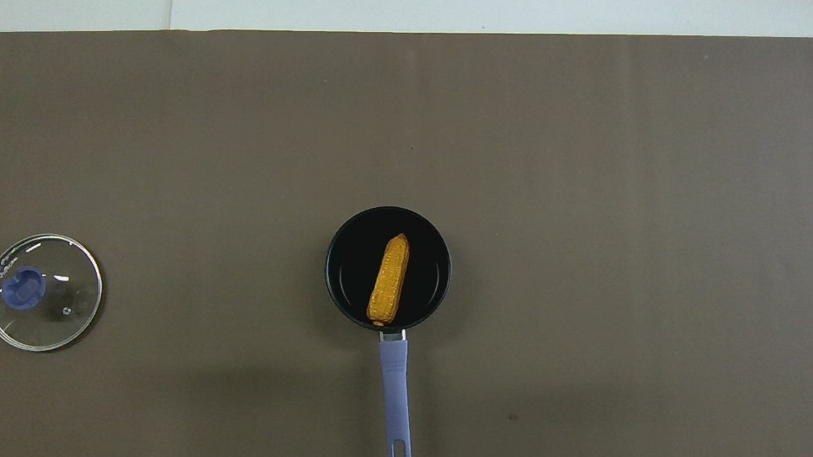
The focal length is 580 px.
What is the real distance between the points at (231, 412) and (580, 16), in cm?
82.6
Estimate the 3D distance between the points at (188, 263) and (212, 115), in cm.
23.4
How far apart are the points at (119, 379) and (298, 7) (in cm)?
63.8
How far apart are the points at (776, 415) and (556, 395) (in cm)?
32.7
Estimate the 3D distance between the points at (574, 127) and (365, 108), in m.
0.334
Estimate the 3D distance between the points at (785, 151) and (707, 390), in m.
0.397
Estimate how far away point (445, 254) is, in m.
0.839
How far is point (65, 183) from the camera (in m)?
0.889
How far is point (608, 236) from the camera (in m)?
0.887
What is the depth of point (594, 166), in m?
0.901
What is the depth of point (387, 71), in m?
0.926
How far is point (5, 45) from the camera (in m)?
0.927
